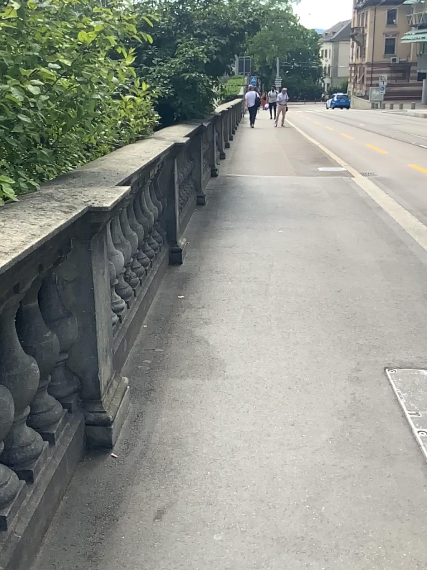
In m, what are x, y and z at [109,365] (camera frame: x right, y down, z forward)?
(-0.48, 0.37, 3.15)

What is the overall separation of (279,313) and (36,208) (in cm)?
249

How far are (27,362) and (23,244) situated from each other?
0.58m

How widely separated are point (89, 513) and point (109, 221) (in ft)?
4.19

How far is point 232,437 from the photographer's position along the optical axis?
3054 millimetres

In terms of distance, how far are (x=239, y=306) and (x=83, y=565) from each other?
107 inches

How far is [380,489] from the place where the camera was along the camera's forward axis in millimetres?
2683

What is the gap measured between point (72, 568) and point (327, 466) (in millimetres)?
1117

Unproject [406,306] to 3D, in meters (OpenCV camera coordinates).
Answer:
(1.28, 0.14, 4.69)

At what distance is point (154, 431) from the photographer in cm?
311

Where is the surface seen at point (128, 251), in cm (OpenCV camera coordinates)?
(-50, -20, 409)

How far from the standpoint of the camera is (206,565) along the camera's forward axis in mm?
2231

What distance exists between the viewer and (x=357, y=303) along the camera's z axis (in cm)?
477

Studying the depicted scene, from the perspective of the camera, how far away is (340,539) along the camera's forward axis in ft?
7.83

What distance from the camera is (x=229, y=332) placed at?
4304 mm

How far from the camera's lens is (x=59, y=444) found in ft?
8.11

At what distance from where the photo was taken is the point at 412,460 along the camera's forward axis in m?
2.91
